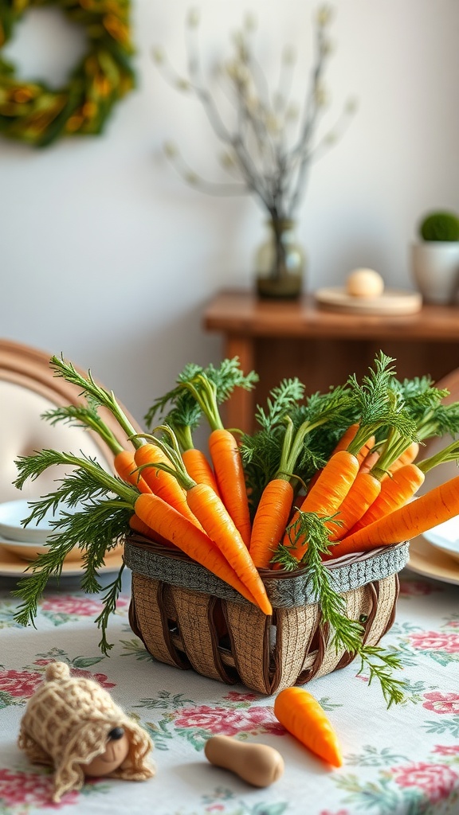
Need depth of the beige wooden peanut shape from the camera.
1.08 m
From the camera's point of view, is the glass vase more than 5 m away?
Nope
Depth to the woven basket, please.
1.20 m
